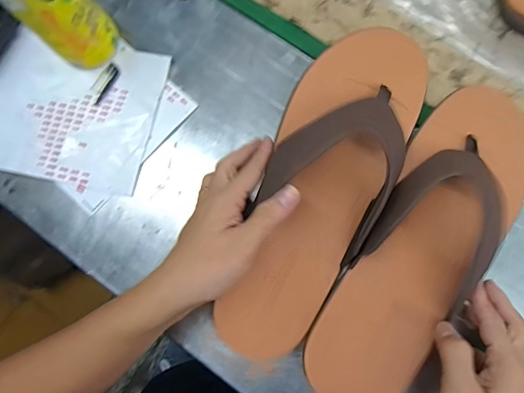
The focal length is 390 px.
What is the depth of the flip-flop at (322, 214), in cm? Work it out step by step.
Opposite edges: (383, 28), (262, 360)
Physical size ~ 29.7 cm
Apparent size = sqrt((383 - 262)**2 + (360 - 28)**2) = 353 px
Distance = focal length * physical size / apparent size = 390 * 29.7 / 353 = 32.8 cm
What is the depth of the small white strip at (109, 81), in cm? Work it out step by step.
Opposite edges: (116, 66), (93, 104)
Physical size ~ 4.5 cm
Apparent size = sqrt((116 - 93)**2 + (104 - 66)**2) = 44 px
Distance = focal length * physical size / apparent size = 390 * 4.5 / 44 = 39.9 cm
